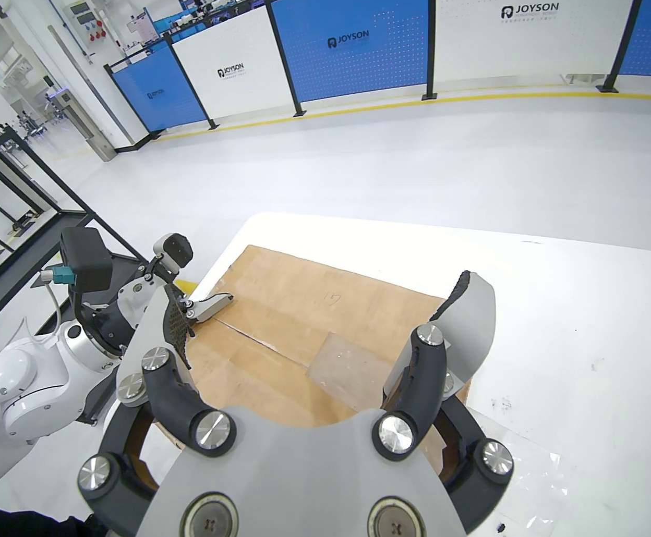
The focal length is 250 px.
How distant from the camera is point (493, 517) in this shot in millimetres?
259

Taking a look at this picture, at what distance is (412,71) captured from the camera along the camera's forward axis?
7.559ft

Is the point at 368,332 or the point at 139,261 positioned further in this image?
the point at 139,261

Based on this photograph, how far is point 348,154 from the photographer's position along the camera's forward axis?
6.805ft

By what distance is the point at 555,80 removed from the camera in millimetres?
2032

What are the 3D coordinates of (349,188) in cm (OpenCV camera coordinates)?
(13.8, -55.4, 177.7)

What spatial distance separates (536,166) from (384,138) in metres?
1.110

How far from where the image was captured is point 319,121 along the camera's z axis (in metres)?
2.612

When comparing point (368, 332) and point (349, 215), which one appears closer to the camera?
point (368, 332)

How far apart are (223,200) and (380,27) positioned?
2.094 metres

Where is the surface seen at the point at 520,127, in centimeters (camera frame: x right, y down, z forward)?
(142.8, -103.0, 180.2)

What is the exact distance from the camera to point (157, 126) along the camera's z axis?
134.10 inches

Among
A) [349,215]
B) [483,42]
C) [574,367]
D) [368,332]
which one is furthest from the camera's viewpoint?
[483,42]

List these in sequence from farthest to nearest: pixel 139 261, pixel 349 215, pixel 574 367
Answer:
pixel 349 215, pixel 139 261, pixel 574 367

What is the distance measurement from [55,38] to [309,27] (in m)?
2.934

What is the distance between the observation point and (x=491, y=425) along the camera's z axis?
1.024 ft

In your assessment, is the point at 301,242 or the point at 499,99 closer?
the point at 301,242

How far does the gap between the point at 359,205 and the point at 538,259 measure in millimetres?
1276

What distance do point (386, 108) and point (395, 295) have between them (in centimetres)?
279.0

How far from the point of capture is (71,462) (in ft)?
3.307

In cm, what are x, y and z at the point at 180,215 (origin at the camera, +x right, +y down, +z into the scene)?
(-124.4, -43.4, 201.2)

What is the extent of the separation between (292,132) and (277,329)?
9.167 feet

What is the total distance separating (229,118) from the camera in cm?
316.6
